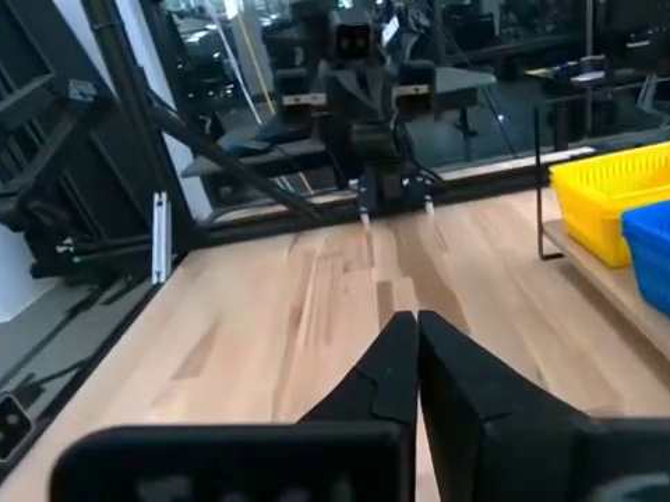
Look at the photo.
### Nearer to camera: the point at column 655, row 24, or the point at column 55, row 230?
the point at column 55, row 230

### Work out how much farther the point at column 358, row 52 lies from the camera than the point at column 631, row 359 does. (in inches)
6.8 inches

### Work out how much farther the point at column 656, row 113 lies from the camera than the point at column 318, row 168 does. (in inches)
70.3 inches

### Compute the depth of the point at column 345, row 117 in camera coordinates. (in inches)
20.4 inches

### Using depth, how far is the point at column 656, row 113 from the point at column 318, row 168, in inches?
117.6 inches

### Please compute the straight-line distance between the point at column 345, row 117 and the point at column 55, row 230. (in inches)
23.6 inches

